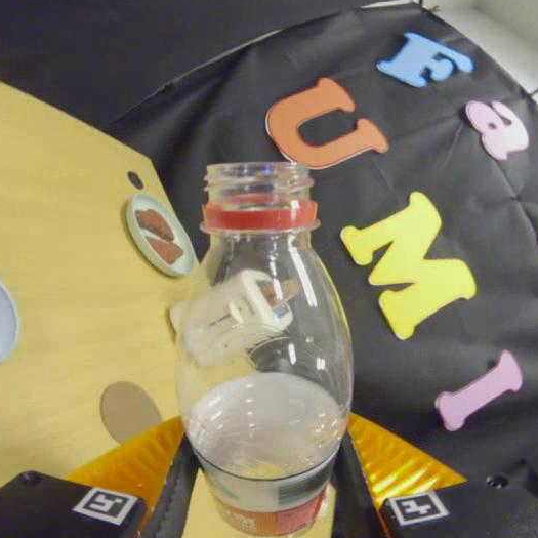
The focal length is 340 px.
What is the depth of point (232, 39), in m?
0.812
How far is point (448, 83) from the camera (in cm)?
84.2
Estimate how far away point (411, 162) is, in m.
0.850
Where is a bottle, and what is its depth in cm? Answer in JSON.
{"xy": [262, 340], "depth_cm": 8.8}
